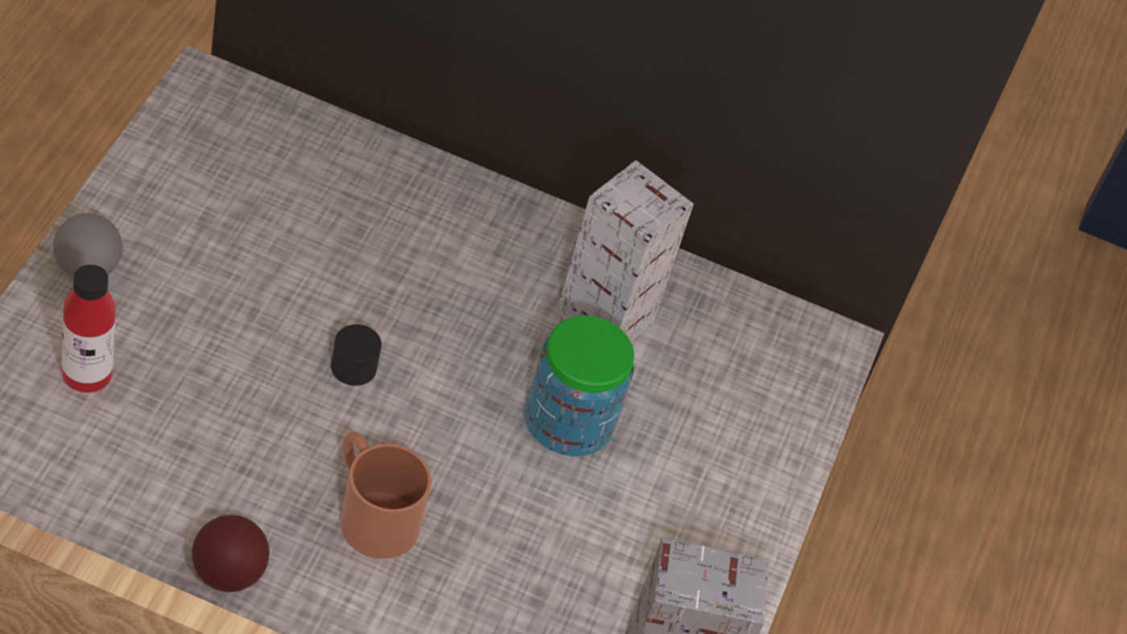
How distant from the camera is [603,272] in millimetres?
2235

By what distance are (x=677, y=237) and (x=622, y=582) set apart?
328mm

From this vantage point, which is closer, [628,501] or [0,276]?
[628,501]

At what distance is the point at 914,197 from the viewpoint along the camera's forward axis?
2.374 meters

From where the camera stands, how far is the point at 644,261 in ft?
7.204

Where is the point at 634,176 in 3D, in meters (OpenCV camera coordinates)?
(0.066, -0.130, 2.210)

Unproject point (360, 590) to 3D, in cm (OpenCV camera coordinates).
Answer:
(-17.8, 24.1, 209.3)

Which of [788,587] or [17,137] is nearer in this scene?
[788,587]

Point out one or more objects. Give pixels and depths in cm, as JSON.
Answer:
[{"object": "jar", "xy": [580, 385], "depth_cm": 214.0}, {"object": "box", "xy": [625, 250], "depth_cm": 219.5}]

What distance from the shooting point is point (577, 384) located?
7.019ft

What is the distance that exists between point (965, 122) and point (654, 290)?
338 mm

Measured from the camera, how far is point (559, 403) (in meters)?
2.164

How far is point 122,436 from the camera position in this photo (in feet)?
7.048

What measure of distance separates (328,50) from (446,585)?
0.684m

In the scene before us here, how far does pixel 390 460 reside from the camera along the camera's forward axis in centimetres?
211.8

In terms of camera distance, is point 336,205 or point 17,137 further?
point 17,137

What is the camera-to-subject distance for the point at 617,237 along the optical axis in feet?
7.193

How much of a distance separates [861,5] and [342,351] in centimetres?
58.1
